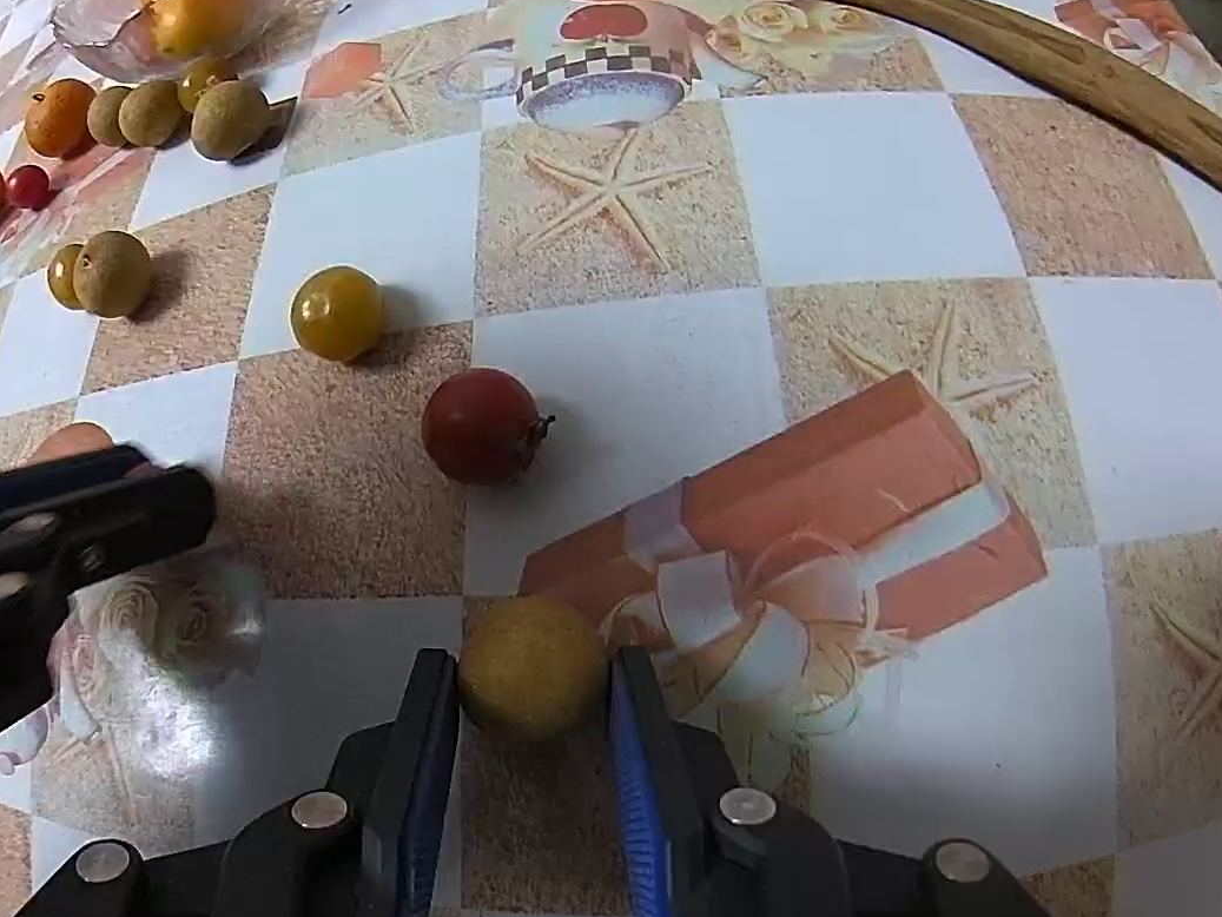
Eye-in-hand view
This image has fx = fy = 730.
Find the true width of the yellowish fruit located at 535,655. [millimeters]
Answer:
~23 mm
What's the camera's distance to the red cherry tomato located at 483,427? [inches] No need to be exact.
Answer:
~5 in
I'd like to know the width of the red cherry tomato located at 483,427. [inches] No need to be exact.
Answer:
~1 in
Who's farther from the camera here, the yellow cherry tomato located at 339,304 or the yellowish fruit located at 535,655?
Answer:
the yellow cherry tomato
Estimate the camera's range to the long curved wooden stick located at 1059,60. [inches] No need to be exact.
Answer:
~5 in
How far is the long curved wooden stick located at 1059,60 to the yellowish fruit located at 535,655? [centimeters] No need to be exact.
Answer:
~21 cm
